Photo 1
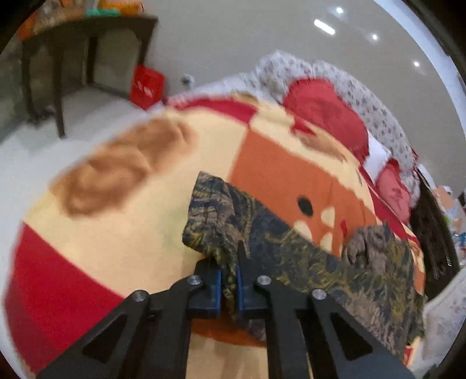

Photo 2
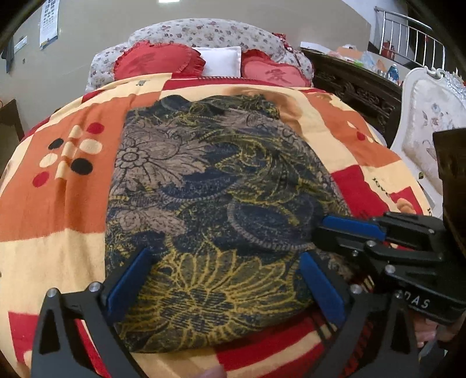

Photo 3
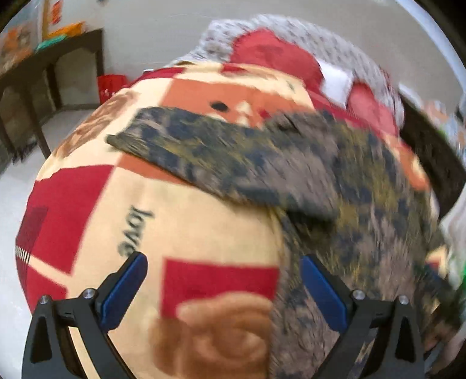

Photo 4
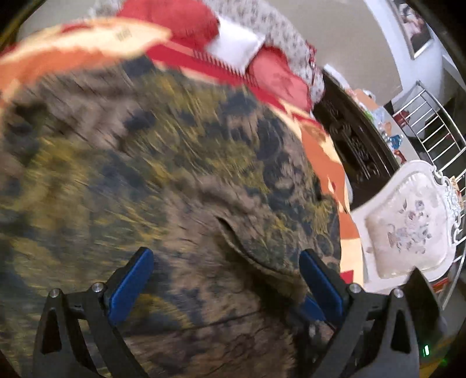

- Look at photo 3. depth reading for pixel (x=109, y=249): 140 millimetres.
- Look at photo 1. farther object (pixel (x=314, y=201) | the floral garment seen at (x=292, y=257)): Pixel (x=314, y=201).
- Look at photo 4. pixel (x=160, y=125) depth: 158 millimetres.
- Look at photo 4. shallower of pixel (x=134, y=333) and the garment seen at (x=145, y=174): Pixel (x=134, y=333).
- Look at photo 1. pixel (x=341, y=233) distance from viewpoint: 228 millimetres.
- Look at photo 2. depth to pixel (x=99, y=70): 541 millimetres.
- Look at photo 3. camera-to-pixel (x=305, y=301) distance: 154 millimetres.
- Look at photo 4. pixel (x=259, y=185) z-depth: 204 millimetres.
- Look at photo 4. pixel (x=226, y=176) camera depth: 185 millimetres.
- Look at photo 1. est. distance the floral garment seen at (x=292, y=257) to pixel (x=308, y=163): 182 millimetres.
